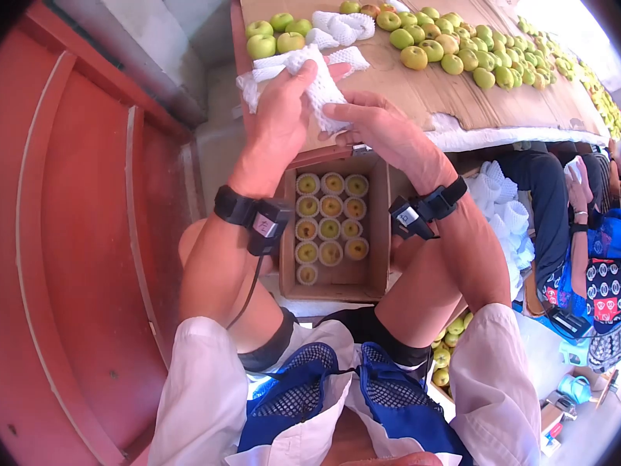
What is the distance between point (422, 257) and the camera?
0.373 metres

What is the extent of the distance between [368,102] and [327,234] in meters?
0.545

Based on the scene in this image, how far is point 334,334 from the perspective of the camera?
46.6cm

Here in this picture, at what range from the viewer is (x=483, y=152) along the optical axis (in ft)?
2.488

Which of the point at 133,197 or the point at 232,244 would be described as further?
the point at 133,197

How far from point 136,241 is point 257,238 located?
38.2 cm

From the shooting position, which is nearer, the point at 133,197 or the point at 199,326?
the point at 199,326

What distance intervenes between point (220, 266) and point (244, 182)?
4.11 inches

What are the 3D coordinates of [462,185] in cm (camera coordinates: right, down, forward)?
(18.5, -6.0, 24.4)

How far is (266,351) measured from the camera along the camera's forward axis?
1.339 ft

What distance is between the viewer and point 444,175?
24.1cm

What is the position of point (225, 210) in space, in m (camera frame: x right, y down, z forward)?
(-0.096, -0.026, 0.256)

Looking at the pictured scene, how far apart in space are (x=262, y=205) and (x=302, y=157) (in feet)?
0.733

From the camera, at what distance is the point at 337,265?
0.803 meters

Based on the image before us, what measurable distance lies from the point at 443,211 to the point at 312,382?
285mm

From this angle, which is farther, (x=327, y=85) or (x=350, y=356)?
(x=350, y=356)

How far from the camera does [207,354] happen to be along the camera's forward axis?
242 millimetres

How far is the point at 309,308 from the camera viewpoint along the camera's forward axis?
2.697 ft

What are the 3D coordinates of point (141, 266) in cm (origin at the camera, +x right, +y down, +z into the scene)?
(-38.0, 7.2, 43.6)

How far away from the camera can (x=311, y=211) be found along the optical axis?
0.780 meters

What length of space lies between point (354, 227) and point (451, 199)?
0.531m
